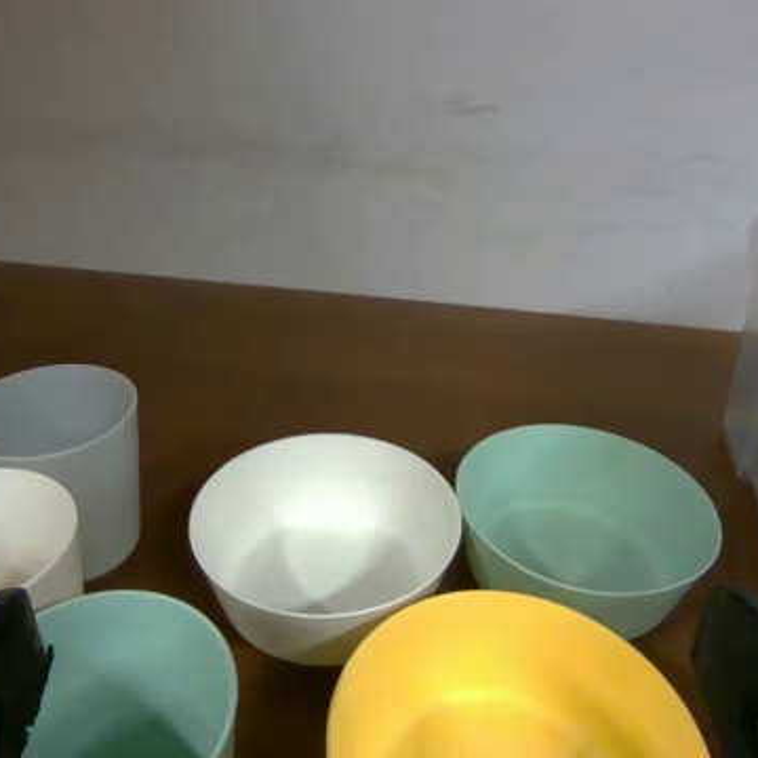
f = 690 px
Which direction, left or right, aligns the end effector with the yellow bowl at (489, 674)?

The answer is right.

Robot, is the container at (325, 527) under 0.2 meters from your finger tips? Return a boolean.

false

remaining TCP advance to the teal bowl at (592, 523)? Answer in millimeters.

225 millimeters from the fingertips.

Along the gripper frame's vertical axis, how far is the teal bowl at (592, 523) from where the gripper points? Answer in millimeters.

The up/down move of the end effector in its own frame that lines it up with the teal bowl at (592, 523) is 158 millimeters down.

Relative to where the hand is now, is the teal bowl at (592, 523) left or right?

Easy: right.

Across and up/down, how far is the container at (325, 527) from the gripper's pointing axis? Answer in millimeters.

In the tool frame, pointing the fingers straight at the container at (325, 527) calls for a shift of 27 millimeters to the left and 151 millimeters down.

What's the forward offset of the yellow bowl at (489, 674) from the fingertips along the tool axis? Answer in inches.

It's 4.6 inches.

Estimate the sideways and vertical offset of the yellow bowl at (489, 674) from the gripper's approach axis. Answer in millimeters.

Go 44 millimeters to the right and 148 millimeters down.

